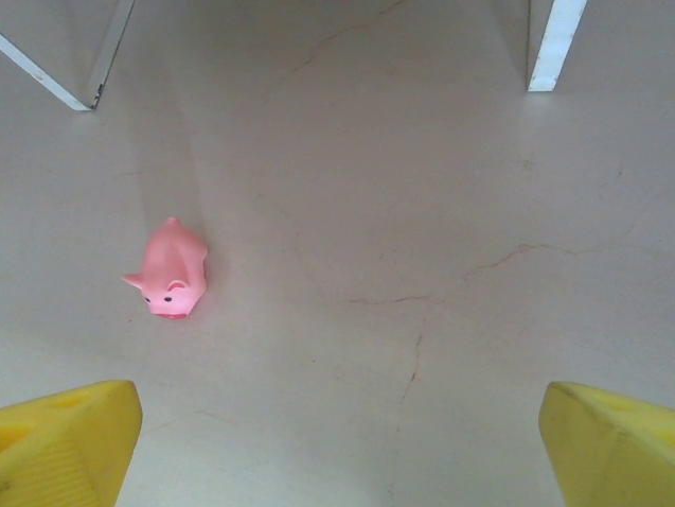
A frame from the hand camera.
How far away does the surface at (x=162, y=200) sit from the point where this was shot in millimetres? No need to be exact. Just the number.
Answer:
243
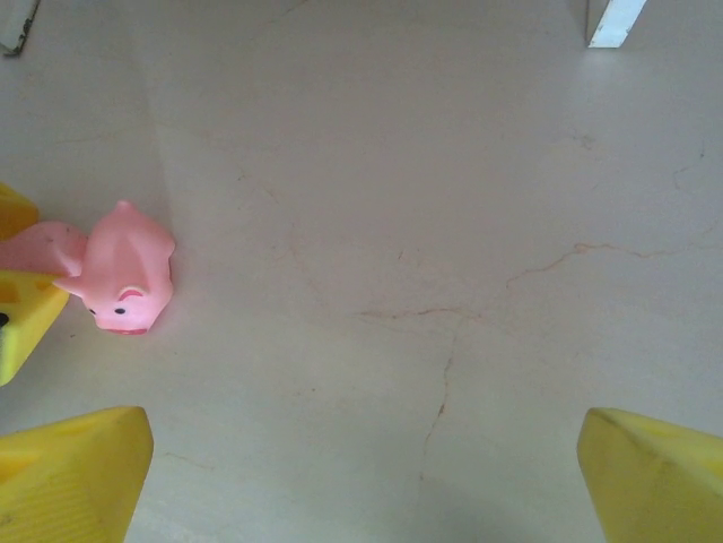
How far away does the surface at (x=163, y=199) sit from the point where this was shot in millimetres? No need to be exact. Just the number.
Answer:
192
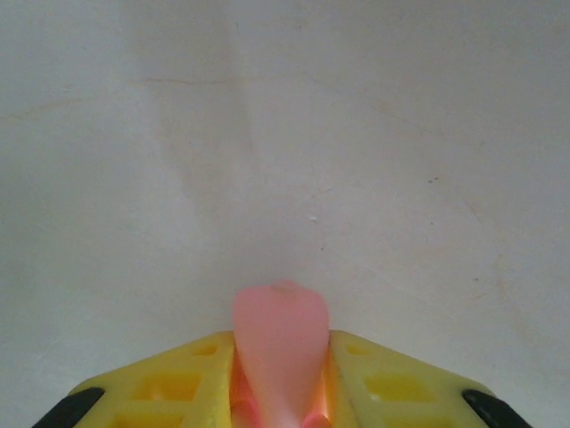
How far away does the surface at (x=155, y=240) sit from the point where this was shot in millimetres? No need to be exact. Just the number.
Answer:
115
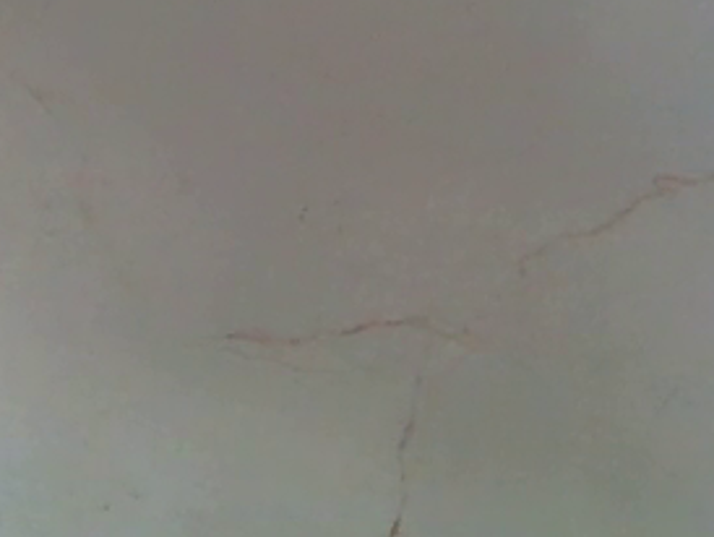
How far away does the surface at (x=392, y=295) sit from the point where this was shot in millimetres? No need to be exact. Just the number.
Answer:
186
